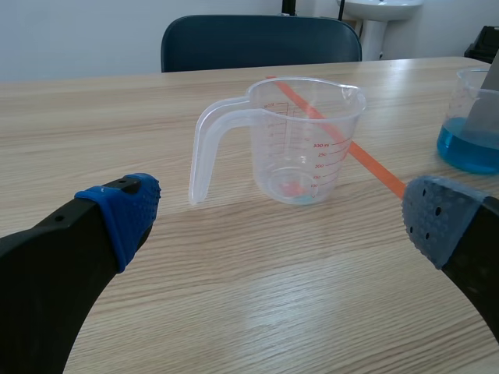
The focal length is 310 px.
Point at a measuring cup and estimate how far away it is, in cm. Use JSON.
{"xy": [300, 135], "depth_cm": 21.5}
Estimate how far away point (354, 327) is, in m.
0.184
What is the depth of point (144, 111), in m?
0.422
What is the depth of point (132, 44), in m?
1.018
